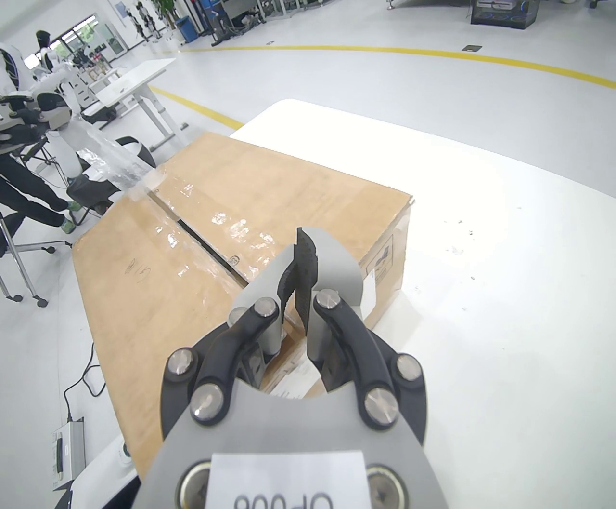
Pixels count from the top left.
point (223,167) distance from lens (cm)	26.0
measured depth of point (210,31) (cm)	468.9
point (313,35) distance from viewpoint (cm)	281.3
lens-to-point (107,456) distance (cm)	51.7
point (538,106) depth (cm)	112.5
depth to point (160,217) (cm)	24.5
